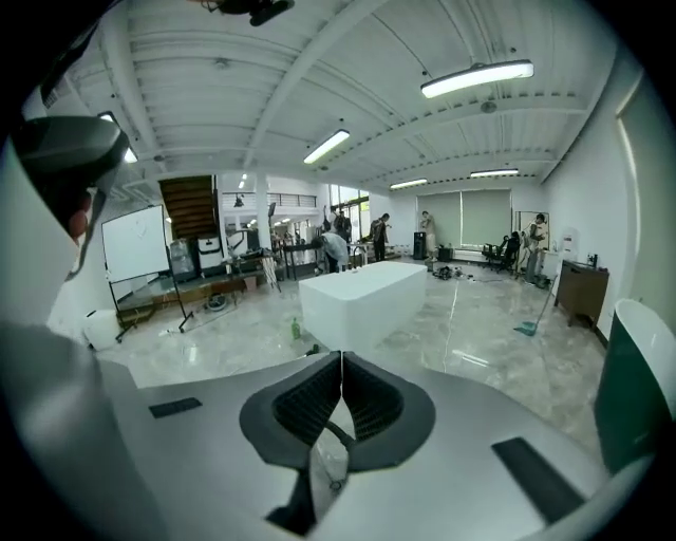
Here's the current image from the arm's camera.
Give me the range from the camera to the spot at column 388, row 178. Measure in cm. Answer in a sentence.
The estimated depth of the spot at column 388, row 178 from the camera is 460.1 cm.
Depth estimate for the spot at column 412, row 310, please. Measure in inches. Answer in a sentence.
The spot at column 412, row 310 is at a depth of 72.1 in.
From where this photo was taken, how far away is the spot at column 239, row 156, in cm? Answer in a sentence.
The z-distance from the camera to the spot at column 239, row 156 is 263.9 cm.
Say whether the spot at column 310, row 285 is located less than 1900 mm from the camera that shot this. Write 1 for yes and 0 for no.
1
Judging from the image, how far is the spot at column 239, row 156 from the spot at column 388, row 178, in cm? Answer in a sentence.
As the crow flies, the spot at column 239, row 156 to the spot at column 388, row 178 is 421.5 cm.
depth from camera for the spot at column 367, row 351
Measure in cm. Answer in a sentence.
The camera sees the spot at column 367, row 351 at a depth of 135.4 cm.
